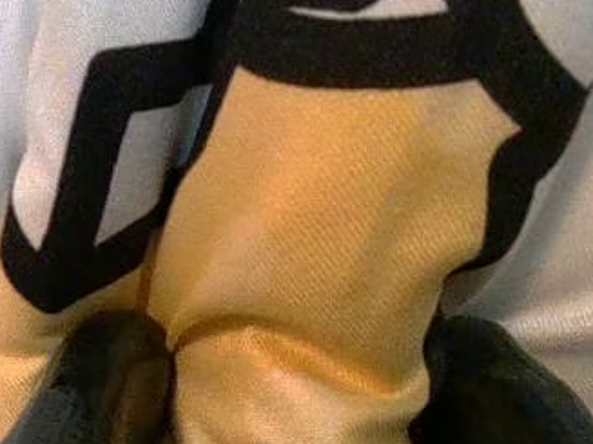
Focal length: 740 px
[request] Checking: how far is the spot at pixel (294, 316) from my camera right now in cm? Return JSON.
[reply] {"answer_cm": 7.7}
[request] How far off is the spot at pixel (200, 4) from the spot at pixel (311, 308) in cm? Return JSON.
[reply] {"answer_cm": 3.4}
[request] Depth of the spot at pixel (311, 308) from the viewer in cm? Return JSON.
[reply] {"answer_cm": 7.6}
[request] Range to the spot at pixel (200, 4) in cm? Return JSON.
[reply] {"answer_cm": 7.8}
